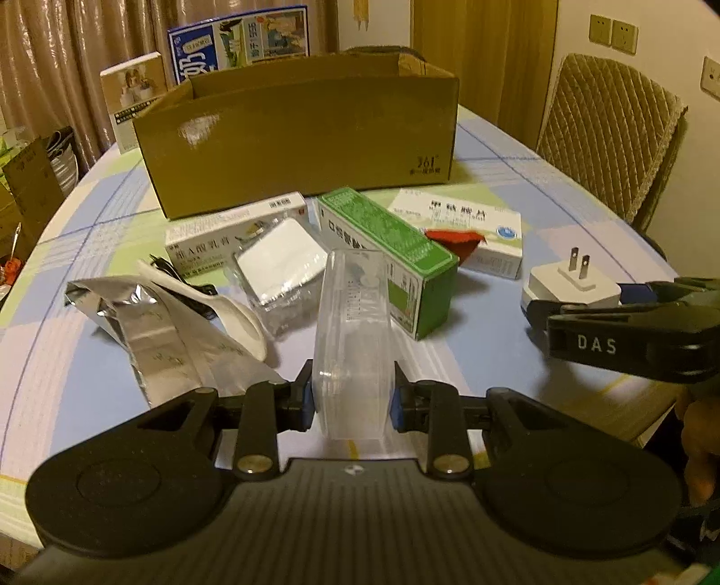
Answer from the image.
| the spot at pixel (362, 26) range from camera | 857 mm. |
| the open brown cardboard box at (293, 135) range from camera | 291 mm. |
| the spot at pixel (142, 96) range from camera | 479 mm. |
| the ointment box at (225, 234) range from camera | 256 mm. |
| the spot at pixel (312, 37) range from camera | 1125 mm. |
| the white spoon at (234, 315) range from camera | 207 mm. |
